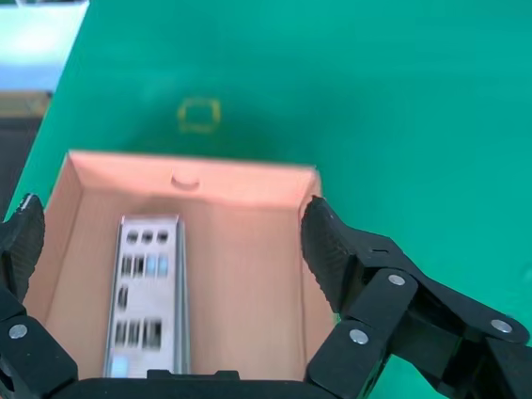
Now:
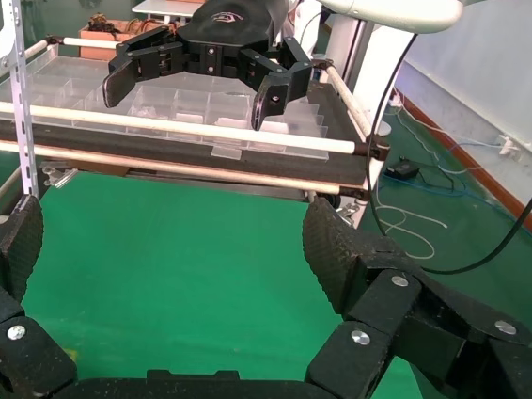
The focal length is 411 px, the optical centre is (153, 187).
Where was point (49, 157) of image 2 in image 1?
out of view
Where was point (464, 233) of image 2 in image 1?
out of view
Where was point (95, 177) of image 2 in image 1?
out of view
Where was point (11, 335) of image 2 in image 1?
on the gripper
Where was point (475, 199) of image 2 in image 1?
out of view
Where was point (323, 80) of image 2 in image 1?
out of view
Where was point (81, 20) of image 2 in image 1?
out of view
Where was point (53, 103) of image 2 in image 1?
out of view
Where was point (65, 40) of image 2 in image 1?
out of view
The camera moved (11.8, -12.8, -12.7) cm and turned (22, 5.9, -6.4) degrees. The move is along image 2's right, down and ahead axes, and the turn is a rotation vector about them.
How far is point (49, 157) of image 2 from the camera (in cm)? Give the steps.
Same point in image 1: out of view, so can't triangulate
Depth by eye ≈ 107.6 cm
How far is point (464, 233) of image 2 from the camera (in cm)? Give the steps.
Same point in image 1: out of view, so can't triangulate
Depth by eye ≈ 201.4 cm
